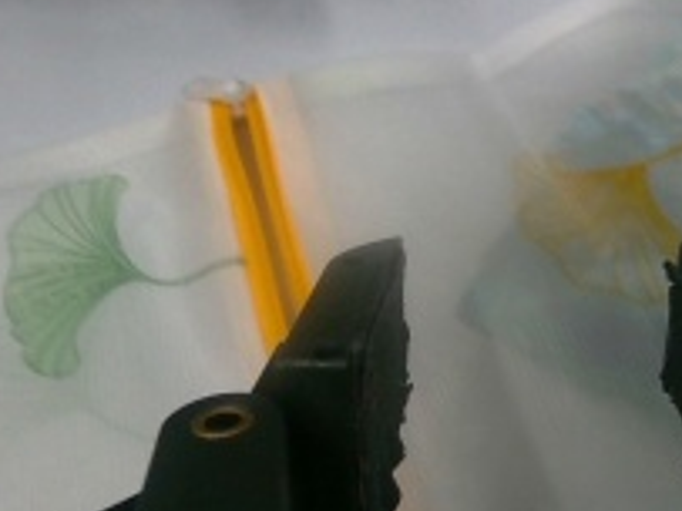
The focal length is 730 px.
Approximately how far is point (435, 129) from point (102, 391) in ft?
0.339

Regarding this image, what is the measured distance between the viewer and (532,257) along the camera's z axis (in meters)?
0.160

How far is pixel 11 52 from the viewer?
23.0cm

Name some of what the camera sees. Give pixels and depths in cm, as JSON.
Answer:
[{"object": "orange zip", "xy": [260, 220], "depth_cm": 18.8}]

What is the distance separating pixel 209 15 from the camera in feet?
0.754

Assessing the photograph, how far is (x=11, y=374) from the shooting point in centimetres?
17.8

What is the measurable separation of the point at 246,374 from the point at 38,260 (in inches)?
2.44

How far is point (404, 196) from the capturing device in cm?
18.5

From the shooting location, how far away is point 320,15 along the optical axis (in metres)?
0.226

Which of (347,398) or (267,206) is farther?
(267,206)

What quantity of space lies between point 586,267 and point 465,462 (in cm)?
4.9

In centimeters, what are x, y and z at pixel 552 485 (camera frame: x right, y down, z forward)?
(4.2, 4.6, 14.1)

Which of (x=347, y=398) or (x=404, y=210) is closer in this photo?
(x=347, y=398)

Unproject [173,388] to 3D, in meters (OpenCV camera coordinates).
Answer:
(-0.037, 0.030, 0.172)

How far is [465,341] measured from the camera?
16.0 centimetres

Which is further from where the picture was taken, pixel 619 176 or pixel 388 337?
pixel 619 176

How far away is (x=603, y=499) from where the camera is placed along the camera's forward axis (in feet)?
0.450

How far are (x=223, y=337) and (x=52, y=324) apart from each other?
0.041 meters
